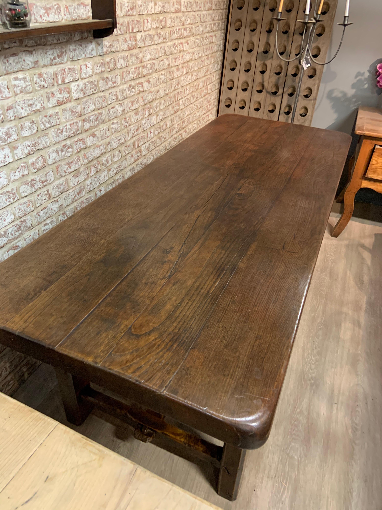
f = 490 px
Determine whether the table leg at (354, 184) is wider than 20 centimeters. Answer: no
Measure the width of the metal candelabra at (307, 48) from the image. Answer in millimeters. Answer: Close to 434 millimeters.
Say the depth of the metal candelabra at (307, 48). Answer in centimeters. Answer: 346.9 centimeters.
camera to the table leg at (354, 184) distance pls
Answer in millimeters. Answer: About 3152 millimeters.
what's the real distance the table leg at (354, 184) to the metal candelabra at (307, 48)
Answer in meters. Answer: Around 1.077 meters.
